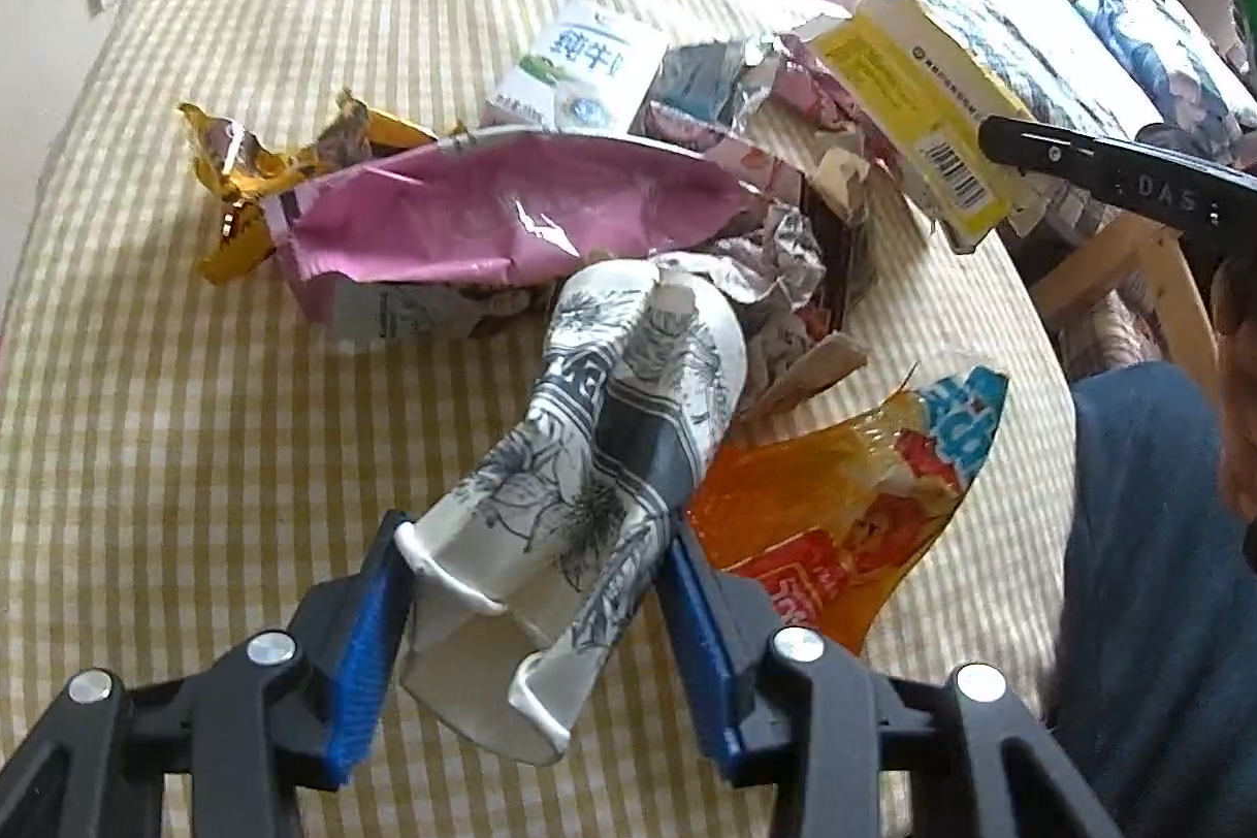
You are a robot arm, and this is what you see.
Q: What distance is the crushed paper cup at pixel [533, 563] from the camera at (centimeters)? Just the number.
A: 9.7
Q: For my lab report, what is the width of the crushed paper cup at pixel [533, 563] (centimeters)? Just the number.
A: 3.3
